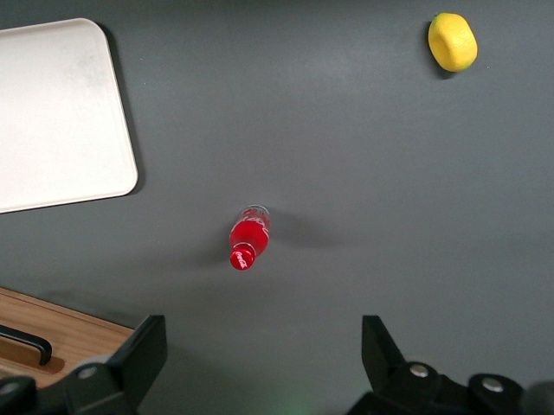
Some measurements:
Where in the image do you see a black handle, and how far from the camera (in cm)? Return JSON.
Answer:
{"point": [28, 338], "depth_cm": 47.7}
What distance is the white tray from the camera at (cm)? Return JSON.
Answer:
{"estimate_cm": 53.1}
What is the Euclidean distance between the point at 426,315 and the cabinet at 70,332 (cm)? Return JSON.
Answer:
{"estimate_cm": 61.7}
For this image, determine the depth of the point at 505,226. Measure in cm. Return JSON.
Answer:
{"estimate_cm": 56.9}
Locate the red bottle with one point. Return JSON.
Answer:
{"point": [247, 238]}
